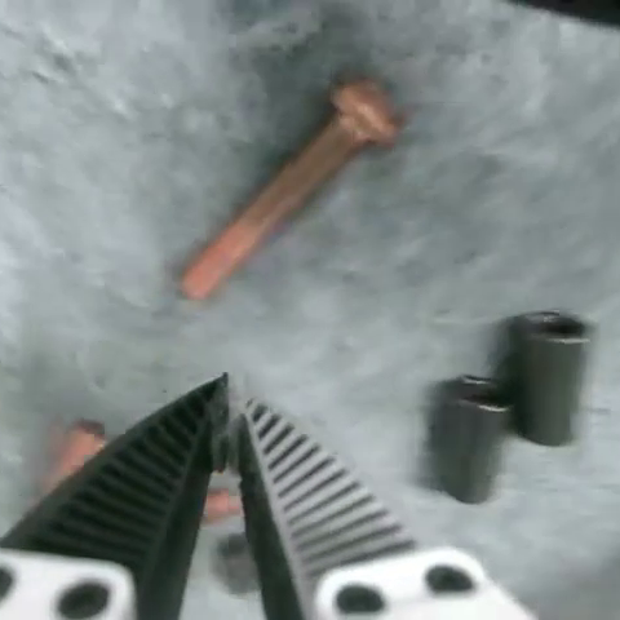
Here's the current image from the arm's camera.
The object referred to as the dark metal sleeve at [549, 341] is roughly 0.04 meters long.
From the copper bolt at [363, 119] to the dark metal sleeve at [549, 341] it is 0.08 meters.
